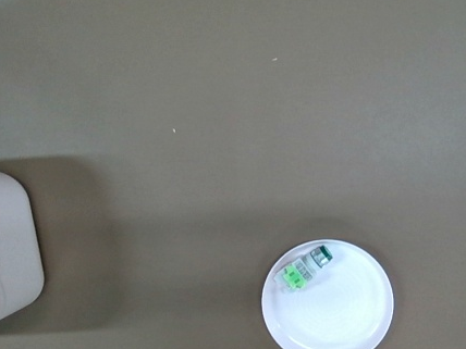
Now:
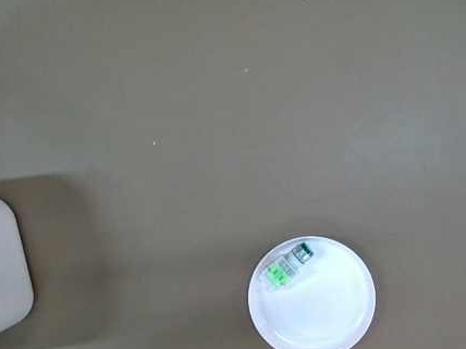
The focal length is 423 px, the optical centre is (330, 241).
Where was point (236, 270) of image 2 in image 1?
[252, 267]
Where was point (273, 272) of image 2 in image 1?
[290, 274]
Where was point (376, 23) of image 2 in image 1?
[417, 16]
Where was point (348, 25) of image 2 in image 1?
[387, 17]
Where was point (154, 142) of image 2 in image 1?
[174, 130]
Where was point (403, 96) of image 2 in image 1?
[439, 97]
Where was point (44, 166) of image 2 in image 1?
[59, 147]
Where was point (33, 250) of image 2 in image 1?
[45, 232]
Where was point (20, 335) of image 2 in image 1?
[29, 317]
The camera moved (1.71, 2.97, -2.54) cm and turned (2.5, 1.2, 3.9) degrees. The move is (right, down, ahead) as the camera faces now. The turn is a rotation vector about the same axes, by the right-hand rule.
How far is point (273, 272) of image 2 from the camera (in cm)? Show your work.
In image 1: (290, 274)
Lens distortion: small
Corrected for the turn = (290, 274) rotated by (-2.5, -1.2, -3.9) degrees = (284, 296)
Parallax in y = 296 - 272 = 24 px
Pixels from centre = 296 - 241 = 55 px
Depth = (focal length · move down - pixels from centre · move ahead) / parallax = (423 · 2.97 - 55 · (-2.54)) / 24 = (1256.31 - (-139.7)) / 24 = 1396.01 / 24 = 58.2 cm
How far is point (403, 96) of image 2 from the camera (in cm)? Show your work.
In image 1: (439, 97)
Lens distortion: small
Corrected for the turn = (439, 97) rotated by (-2.5, -1.2, -3.9) degrees = (419, 111)
Parallax in x = 419 - 403 = 16 px
Pixels from centre = 419 - 330 = 89 px
Depth = (focal length · move right - pixels from centre · move ahead) / parallax = (423 · 1.71 - 89 · (-2.54)) / 16 = (723.33 - (-226.06)) / 16 = 949.39 / 16 = 59.3 cm
